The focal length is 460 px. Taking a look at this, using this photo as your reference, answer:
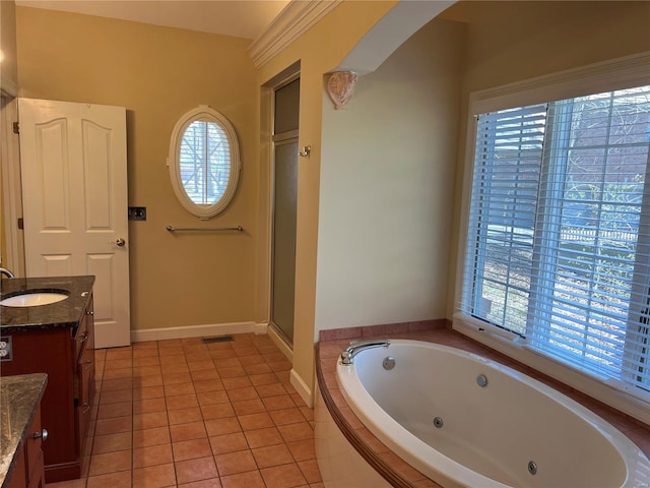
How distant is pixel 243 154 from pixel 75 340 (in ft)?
7.77

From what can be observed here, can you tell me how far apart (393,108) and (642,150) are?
1.34m

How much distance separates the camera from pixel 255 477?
2238 mm

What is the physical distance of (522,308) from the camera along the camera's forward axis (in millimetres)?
2541

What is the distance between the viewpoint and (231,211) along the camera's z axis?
4078 millimetres

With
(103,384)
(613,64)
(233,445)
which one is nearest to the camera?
(613,64)

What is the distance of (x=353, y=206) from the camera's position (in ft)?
9.07

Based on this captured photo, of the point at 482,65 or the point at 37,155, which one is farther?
the point at 37,155

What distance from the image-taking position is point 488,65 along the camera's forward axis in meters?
2.75

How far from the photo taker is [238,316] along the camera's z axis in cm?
427

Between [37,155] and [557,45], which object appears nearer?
[557,45]

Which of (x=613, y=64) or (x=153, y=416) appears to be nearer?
(x=613, y=64)

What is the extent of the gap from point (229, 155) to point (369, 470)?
296 centimetres

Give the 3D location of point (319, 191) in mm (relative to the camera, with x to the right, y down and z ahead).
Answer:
(-33, -306, 2674)

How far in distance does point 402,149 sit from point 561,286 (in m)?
1.20

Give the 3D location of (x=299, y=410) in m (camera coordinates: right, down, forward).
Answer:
(-0.16, 1.05, 2.88)

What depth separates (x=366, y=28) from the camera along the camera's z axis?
2145 millimetres

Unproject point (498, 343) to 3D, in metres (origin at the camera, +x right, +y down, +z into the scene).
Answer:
(1.02, 0.58, 2.70)

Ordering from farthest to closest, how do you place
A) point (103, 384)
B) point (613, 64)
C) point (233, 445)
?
point (103, 384) → point (233, 445) → point (613, 64)

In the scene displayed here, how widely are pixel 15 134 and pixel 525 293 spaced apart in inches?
143

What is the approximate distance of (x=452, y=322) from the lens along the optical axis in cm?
311

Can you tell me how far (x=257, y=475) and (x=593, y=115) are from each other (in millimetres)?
2363

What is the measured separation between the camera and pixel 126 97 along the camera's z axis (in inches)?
144
